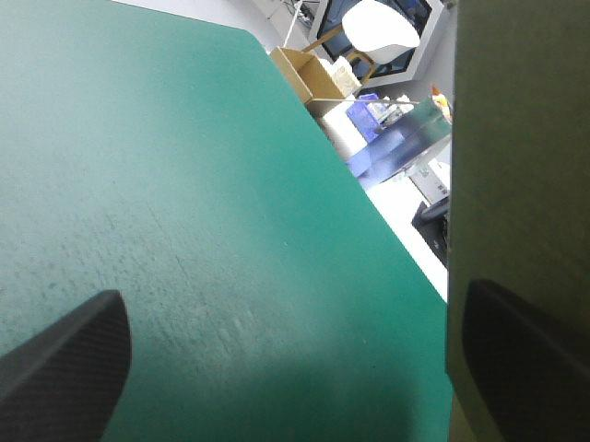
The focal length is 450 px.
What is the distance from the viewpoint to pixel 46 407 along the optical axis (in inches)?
3.28

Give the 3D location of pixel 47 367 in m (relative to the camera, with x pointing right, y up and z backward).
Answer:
(-0.044, -0.031, -0.084)

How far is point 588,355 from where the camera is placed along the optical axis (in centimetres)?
8.0

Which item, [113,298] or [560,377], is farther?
[113,298]

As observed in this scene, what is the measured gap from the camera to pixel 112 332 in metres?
0.110

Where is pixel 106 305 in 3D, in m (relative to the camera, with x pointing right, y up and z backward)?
(-0.043, -0.025, -0.106)

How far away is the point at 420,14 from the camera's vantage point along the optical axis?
1054 millimetres

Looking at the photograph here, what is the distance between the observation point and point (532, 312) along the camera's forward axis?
9.7cm

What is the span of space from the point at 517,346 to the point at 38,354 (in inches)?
3.68

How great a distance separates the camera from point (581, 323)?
9.5 cm

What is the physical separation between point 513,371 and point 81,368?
3.55 inches

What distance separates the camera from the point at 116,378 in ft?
0.365

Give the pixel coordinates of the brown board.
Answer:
(521, 138)

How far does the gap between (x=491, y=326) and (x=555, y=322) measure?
0.047ft

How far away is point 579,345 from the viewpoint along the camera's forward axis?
0.275ft
